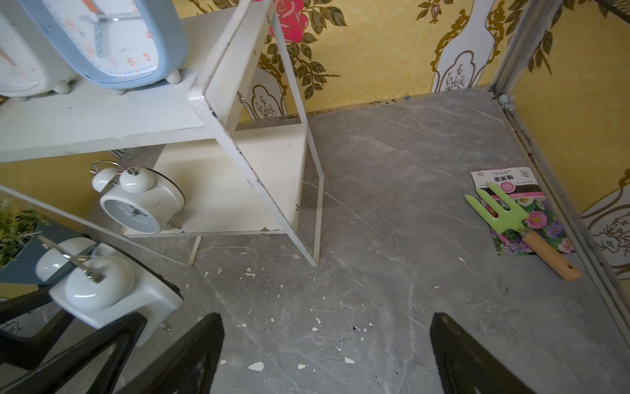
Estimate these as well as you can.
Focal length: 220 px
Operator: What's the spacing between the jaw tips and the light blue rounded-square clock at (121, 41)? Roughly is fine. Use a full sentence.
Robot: The straight-line distance between the gripper tips and the light blue rounded-square clock at (121, 41) is 0.25 m.
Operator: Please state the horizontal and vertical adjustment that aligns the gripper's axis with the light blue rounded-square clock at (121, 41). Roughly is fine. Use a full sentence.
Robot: To line the gripper up with the light blue rounded-square clock at (121, 41) in its own frame, it should move 0.16 m to the left and 0.11 m up.
